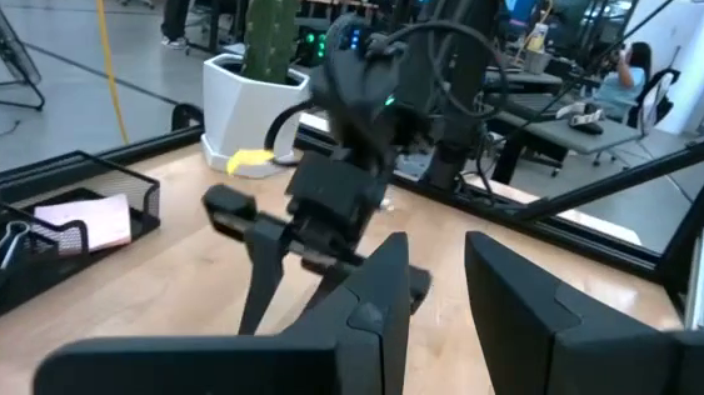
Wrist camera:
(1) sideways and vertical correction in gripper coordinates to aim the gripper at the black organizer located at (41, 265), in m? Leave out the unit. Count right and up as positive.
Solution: (-0.283, -0.115)
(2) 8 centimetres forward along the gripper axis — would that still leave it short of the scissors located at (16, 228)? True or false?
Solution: True.
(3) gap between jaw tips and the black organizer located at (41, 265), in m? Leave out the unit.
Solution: 0.348
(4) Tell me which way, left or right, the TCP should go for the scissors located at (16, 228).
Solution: left
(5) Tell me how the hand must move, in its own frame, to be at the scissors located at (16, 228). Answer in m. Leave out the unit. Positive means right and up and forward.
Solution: (-0.313, -0.094, 0.187)
